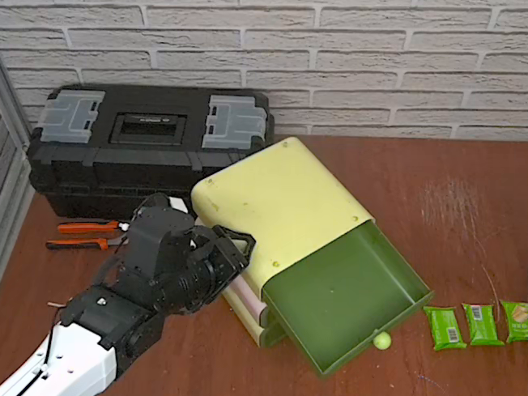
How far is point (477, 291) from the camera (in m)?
1.013
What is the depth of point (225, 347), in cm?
94.5
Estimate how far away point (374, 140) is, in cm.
124.7
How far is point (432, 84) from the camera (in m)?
1.164
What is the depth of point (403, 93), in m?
1.181
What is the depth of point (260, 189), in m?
0.862
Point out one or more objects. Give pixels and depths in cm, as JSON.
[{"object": "black plastic toolbox", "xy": [93, 151], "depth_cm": 97.2}]
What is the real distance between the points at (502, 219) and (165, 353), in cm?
66.3
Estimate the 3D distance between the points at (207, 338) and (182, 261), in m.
0.364
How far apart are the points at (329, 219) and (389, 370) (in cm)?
27.7
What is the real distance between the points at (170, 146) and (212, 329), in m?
0.312
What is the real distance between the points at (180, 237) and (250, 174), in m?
0.292
